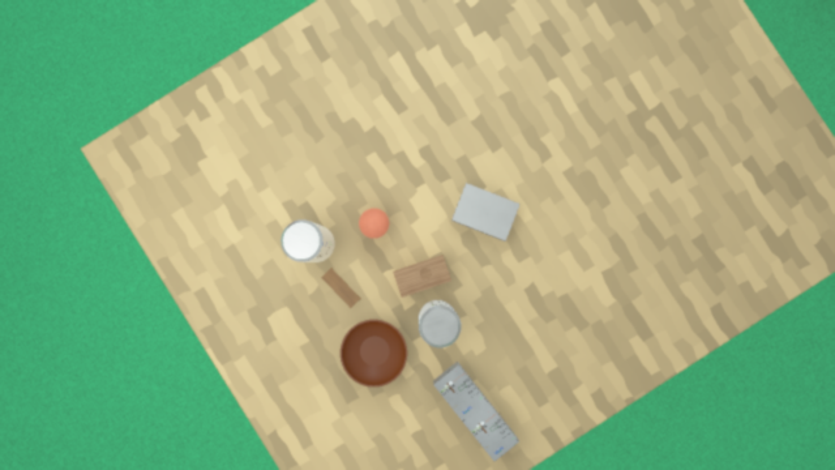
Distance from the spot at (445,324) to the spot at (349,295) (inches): 7.4
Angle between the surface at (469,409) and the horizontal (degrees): 0
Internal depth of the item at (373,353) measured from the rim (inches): 1.0
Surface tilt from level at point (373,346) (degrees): 0
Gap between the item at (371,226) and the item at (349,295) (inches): 2.7
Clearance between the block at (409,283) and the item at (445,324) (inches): 0.8
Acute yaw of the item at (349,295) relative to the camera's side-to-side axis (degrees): 46
